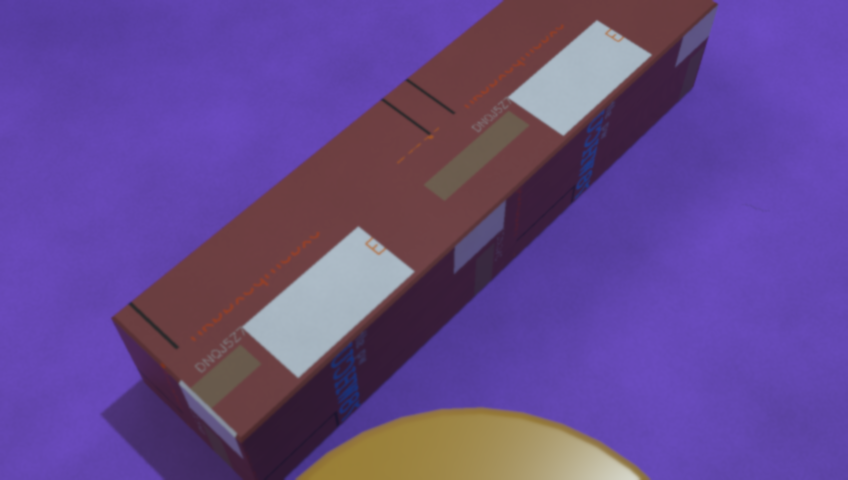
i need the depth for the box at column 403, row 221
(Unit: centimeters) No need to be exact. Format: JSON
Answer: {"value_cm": 28}
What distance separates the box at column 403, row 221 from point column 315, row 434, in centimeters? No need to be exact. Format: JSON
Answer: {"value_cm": 6}
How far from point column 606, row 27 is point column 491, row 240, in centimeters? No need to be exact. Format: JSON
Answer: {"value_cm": 7}
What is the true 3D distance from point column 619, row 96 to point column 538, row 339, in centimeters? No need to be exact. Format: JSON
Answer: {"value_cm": 7}
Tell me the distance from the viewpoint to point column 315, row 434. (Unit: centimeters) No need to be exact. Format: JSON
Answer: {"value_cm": 28}
